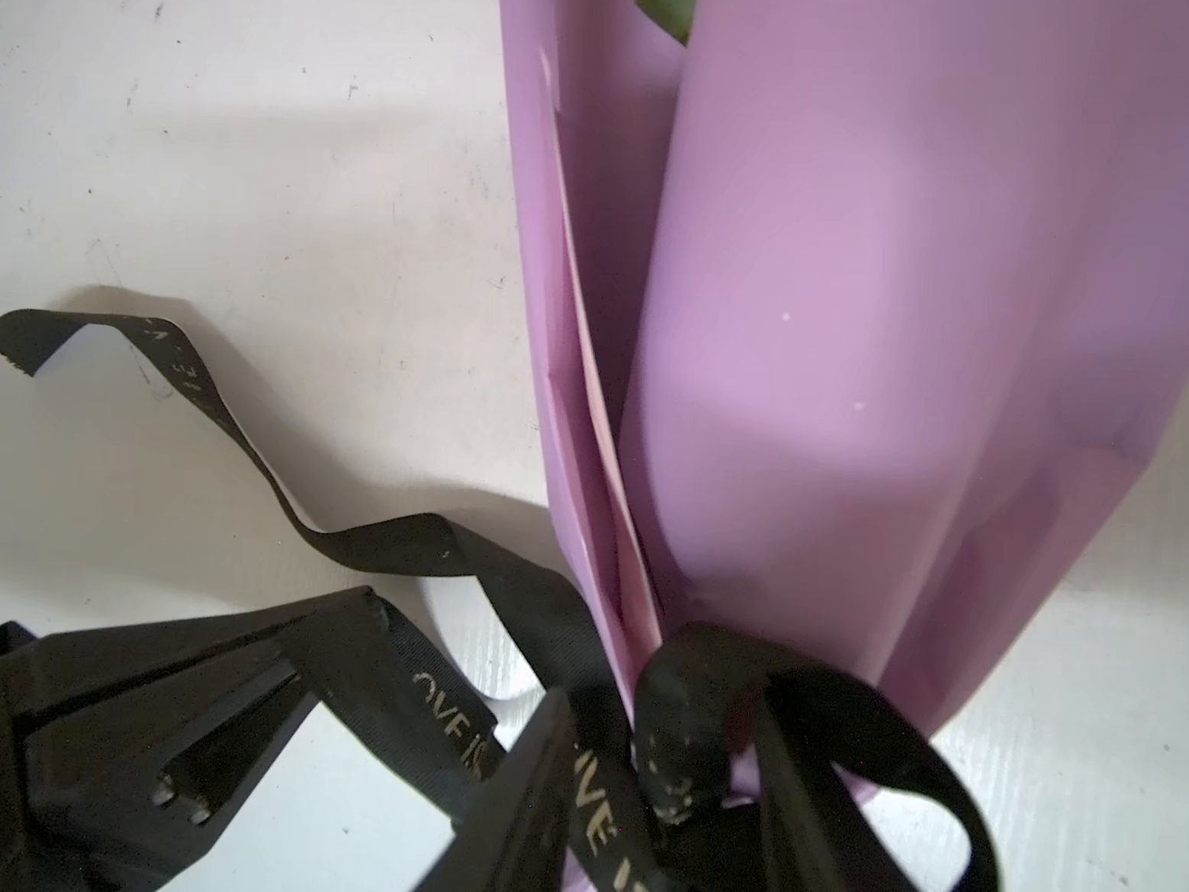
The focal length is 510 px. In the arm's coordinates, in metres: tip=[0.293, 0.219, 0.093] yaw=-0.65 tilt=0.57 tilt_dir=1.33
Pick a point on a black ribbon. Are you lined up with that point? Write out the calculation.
Black ribbon: at (655, 838)
Going straight down, the gripper lands at: (668, 699)
Offset right in the picture ≈ -0.005 m
Offset up in the picture ≈ -0.033 m
Picture right, in the arm's axes = (cos(yaw), sin(yaw)) = (cos(-0.65), sin(-0.65)) = (0.796, -0.605)
Picture up, in the arm's axes = (-sin(yaw), cos(yaw)) = (0.605, 0.796)
Move = offset right × picture right + offset up × picture up = -0.005 × (0.796, -0.605) + (-0.033) × (0.605, 0.796) = (-0.024, -0.023) m
Target = tip + move = (0.293, 0.219) + (-0.024, -0.023) = (0.269, 0.196) m
Distance to move = √((-0.024)² + (-0.023)²) = 0.033 m
Lined up (within 0.02 m)? 0.033 ≥ 0.02, so no
